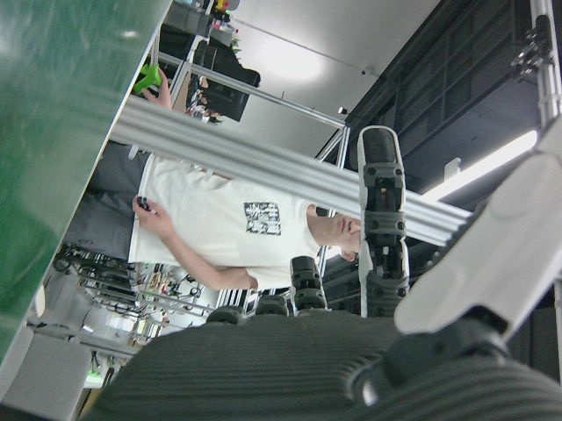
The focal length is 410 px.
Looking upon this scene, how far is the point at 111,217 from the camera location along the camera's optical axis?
132.0 cm

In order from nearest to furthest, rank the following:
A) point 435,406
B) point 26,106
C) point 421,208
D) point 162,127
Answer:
point 435,406
point 26,106
point 162,127
point 421,208

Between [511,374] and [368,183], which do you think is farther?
[368,183]

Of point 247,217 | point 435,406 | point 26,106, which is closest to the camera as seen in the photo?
point 435,406

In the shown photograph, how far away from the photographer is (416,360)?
72mm

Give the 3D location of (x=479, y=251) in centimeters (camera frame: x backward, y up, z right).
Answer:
(-7.4, -0.7, 3.6)

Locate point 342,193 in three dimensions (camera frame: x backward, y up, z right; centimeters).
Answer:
(-60.5, 3.0, 8.9)

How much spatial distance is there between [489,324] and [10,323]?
28.1 cm

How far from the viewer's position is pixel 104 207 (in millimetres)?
1313

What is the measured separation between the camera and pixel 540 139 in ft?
0.247

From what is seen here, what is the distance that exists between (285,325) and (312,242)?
56.49 inches

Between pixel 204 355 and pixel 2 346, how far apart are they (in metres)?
0.236

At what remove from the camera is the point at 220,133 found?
0.563 metres

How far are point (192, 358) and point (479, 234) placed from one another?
6.1cm

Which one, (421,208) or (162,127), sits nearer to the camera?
(162,127)

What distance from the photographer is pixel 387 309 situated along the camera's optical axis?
164 millimetres

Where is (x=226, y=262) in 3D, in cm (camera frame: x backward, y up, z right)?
(-145.0, -17.5, -19.9)

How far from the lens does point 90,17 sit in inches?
9.48

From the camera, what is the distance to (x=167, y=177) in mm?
1384

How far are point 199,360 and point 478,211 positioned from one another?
0.205 feet

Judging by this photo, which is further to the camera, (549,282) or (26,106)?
(26,106)

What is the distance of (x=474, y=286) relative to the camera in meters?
0.072

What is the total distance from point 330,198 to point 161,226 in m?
0.869
